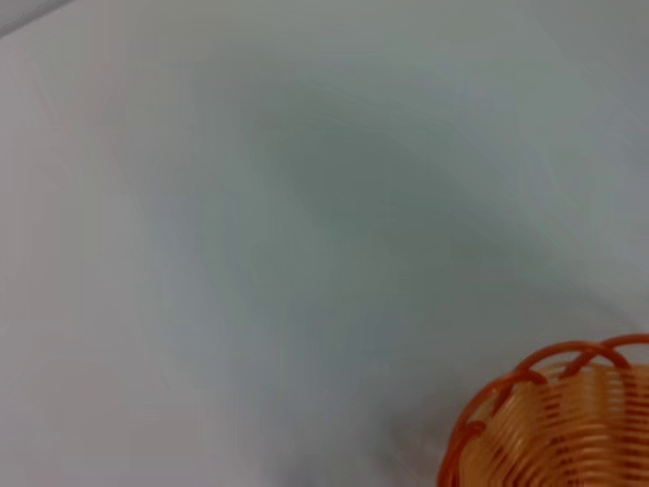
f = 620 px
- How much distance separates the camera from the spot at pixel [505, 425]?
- Maybe 7.5 in.
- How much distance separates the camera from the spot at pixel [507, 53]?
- Maybe 11.8 in.
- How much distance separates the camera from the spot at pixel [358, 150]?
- Maybe 10.5 in.
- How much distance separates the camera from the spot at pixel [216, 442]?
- Maybe 8.1 in.
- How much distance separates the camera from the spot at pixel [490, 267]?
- Maybe 9.6 in.
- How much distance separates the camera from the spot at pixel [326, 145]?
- Maybe 10.5 in.
